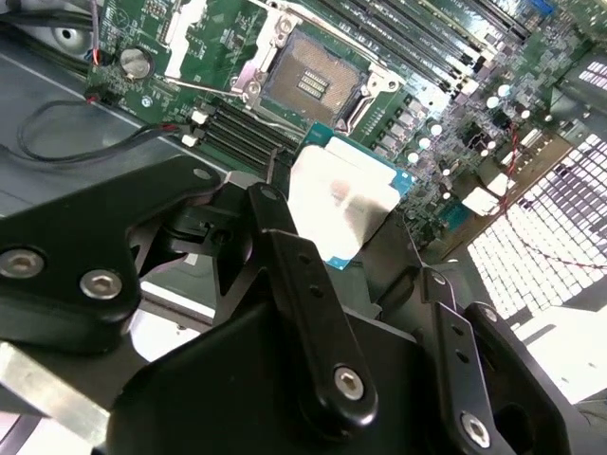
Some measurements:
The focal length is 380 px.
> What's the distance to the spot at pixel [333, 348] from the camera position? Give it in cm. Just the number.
6.8
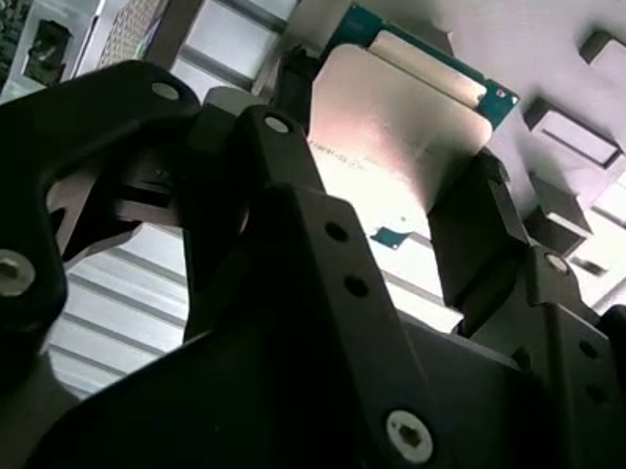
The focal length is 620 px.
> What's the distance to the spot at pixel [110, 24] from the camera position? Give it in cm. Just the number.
18.1
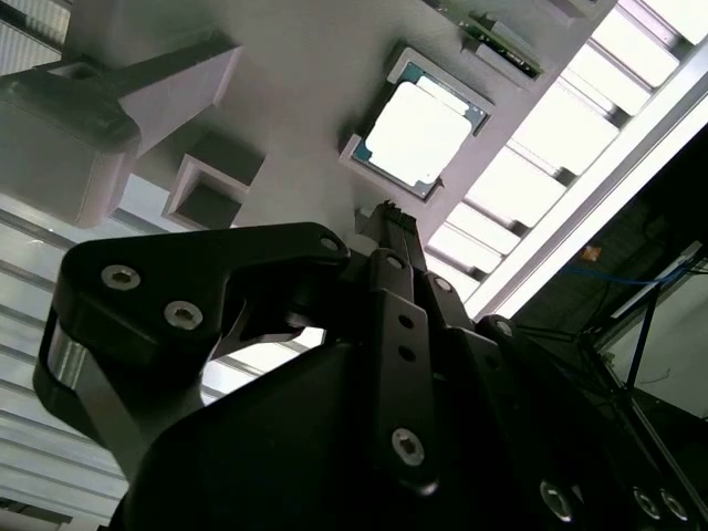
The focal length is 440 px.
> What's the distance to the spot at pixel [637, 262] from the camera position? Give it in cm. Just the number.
119.5
